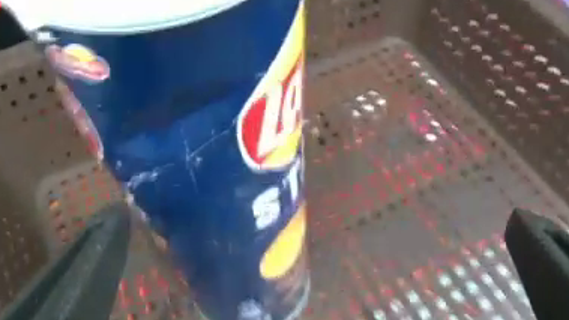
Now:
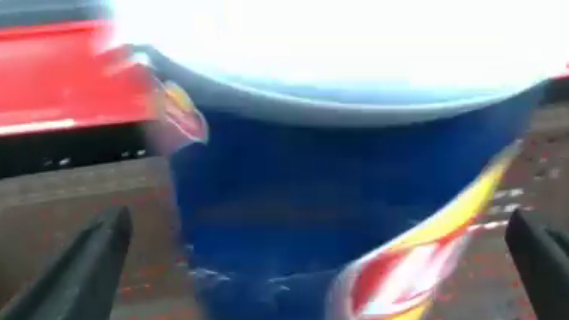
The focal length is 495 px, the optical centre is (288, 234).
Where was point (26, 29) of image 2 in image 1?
out of view
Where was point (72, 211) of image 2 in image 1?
[8, 85]
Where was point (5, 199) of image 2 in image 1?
out of view
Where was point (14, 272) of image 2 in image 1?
out of view
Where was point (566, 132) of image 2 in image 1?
out of view
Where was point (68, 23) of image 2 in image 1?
out of view
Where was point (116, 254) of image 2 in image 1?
on the gripper
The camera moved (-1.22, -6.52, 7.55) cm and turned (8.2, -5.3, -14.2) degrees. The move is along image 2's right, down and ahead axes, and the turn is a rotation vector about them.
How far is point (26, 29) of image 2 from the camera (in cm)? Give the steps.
Match in image 1: out of view, so can't triangulate
Estimated depth ≈ 19.0 cm
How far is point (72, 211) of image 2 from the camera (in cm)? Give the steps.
Match in image 1: (8, 85)
Lens distortion: small
Corrected for the turn = (8, 85) rotated by (-8.2, 5.3, 14.2) degrees = (107, 111)
Parallax in y = 111 − 211 = -100 px
Pixels from centre = 111 − 234 = -123 px
Depth = (focal length × move down − pixels from centre × move ahead) / parallax = (495 × (-6.52) − (-123) × 7.55) / (-100) = (-3227.4 − (-928.65)) / (-100) = -2298.75 / (-100) = 23.0 cm
